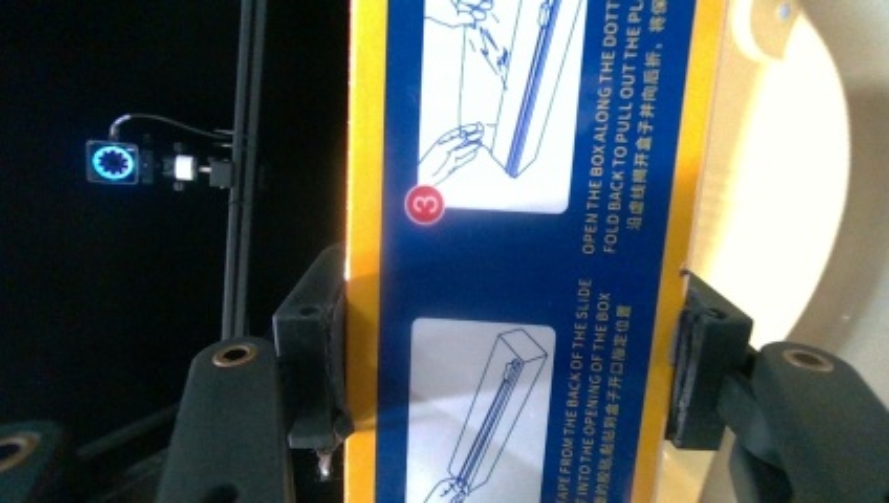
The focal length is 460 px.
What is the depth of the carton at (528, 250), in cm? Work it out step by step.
Real size ≈ 5.8 cm
Opposite edges: (349, 248), (686, 252)
Size in the image = √((686 - 349)² + (252 - 248)²) = 337 px
Distance = focal length × real size / size in the image = 460 × 5.8 / 337 = 7.9 cm
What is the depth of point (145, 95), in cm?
81.5
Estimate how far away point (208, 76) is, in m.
0.837
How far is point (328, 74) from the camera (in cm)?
87.7
